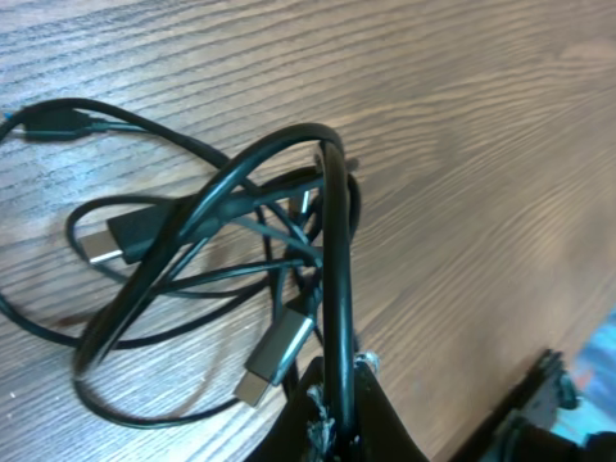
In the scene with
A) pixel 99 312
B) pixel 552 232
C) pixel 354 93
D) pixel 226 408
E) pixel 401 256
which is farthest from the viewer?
pixel 552 232

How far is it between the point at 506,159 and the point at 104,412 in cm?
44.8

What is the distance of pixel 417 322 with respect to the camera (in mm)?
390

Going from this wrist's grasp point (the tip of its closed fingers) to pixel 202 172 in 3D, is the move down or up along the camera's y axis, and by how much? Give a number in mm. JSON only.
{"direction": "up", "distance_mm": 71}

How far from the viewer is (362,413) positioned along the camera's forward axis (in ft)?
0.22

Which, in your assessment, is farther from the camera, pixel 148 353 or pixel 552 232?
pixel 552 232

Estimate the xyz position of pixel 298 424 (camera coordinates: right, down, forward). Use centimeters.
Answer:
(-0.1, 2.9, 6.4)

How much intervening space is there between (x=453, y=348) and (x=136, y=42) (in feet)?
1.25

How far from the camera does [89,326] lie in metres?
0.23

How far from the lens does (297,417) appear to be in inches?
2.57

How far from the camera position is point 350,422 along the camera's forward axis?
68mm

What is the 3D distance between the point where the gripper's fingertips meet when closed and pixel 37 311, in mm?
200

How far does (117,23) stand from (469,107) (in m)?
0.33

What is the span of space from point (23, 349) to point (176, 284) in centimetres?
8.1

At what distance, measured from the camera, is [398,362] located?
0.38 m

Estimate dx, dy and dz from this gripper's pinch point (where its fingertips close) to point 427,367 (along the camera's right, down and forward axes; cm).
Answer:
(11.1, 10.1, 30.6)

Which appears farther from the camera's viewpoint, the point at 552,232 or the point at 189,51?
the point at 552,232

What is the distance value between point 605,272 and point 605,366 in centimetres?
45.7

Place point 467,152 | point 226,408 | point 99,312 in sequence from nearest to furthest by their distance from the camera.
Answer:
point 99,312
point 226,408
point 467,152

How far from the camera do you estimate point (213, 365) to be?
28.2cm

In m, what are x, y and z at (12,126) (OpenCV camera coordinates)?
(-0.147, -0.052, 0.220)

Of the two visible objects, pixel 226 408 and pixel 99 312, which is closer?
pixel 99 312

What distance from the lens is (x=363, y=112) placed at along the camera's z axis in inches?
13.55

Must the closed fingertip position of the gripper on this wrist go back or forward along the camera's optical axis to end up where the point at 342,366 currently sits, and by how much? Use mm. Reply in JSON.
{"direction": "back", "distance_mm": 20}

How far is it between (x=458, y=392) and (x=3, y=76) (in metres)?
0.45

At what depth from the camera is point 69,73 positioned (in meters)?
0.23

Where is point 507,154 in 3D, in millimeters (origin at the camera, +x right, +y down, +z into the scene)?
(232, -89, 464)
